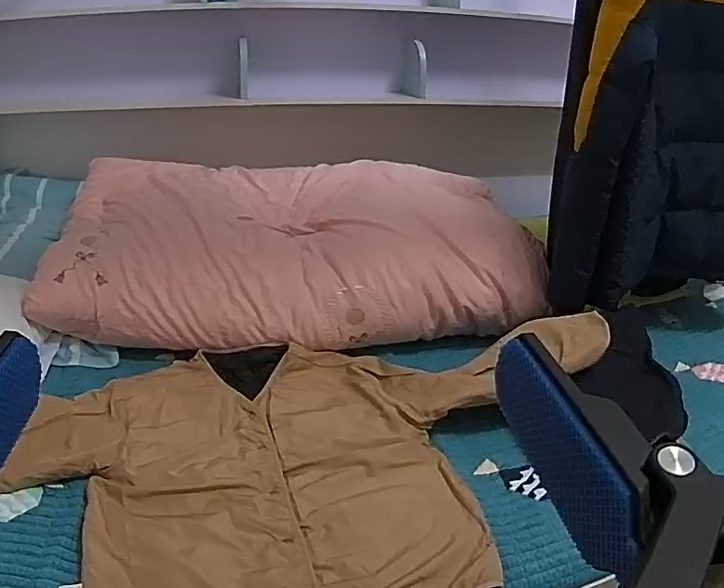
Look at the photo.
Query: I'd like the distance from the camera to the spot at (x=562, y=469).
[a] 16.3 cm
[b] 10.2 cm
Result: b
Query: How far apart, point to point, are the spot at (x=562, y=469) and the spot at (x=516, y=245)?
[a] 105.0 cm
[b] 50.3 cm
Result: a
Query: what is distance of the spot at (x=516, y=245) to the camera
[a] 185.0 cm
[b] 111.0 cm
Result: b
